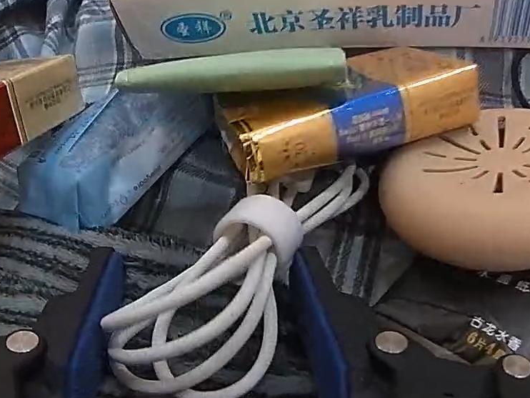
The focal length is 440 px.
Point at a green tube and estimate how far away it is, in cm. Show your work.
Pixel: (234, 76)
Opposite edges: (115, 81), (346, 64)
Size in pixels = √((346 - 115)² + (81 - 64)²) = 232 px
Real size ≈ 6.9 cm
Distance = focal length × real size / size in pixels = 440 × 6.9 / 232 = 13.1 cm
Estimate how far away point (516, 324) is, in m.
0.080
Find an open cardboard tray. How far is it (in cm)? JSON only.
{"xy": [356, 13], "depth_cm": 17.1}
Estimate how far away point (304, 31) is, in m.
0.186
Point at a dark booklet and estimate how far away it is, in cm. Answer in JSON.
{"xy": [493, 318], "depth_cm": 8.4}
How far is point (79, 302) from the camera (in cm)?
8.8
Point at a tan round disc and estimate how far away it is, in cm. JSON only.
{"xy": [500, 199], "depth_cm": 9.4}
